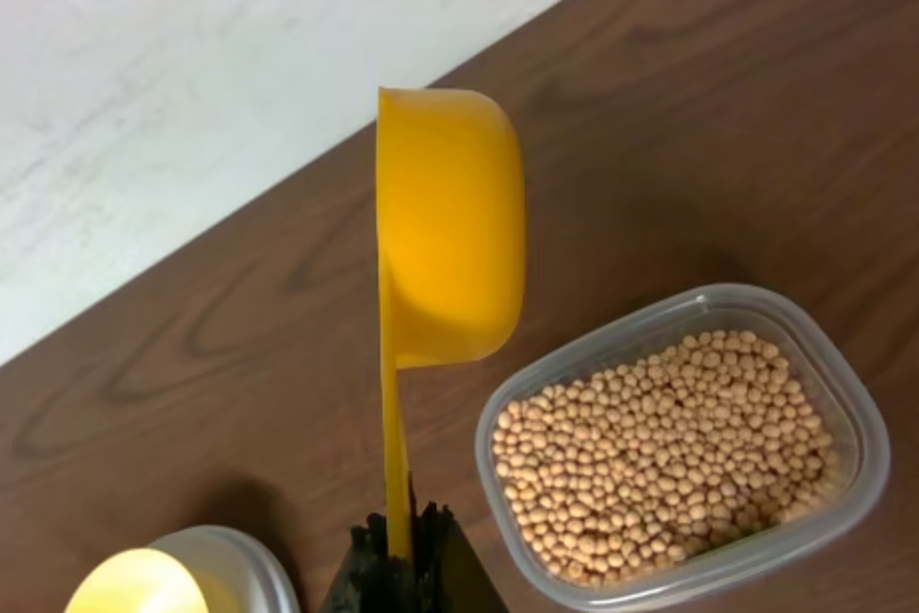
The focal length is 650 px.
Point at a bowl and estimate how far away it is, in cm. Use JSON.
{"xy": [727, 307], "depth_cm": 29.7}
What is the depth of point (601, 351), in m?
0.314
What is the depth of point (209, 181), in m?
0.540
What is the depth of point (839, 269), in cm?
34.4
